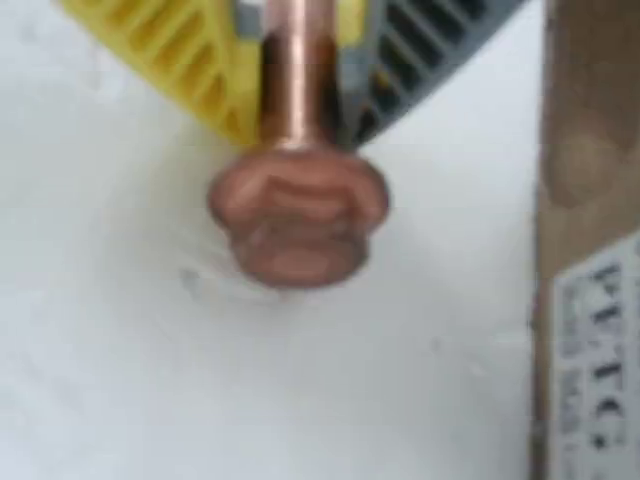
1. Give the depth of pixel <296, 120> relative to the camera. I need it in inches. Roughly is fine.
Roughly 3 inches.
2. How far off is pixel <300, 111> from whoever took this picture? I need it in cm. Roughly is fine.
Roughly 9 centimeters.
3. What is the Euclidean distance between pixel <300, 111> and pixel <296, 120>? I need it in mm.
Roughly 2 millimeters.
